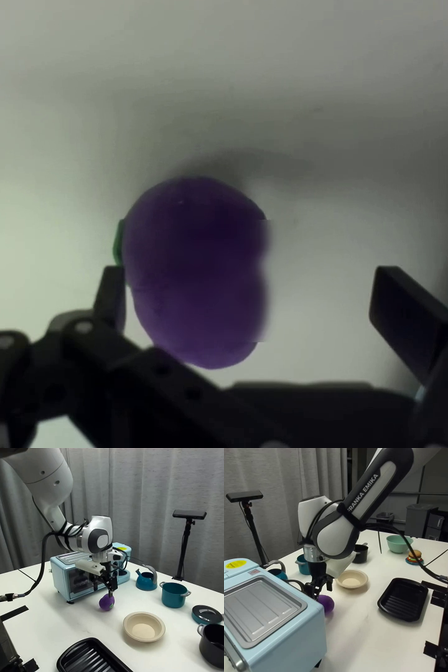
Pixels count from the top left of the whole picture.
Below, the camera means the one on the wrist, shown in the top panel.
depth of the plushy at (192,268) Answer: Estimated at 17.6 cm.
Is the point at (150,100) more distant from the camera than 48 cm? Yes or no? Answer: no
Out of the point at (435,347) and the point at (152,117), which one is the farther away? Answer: The point at (152,117), by depth.
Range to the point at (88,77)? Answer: I'd estimate 21.0 cm.
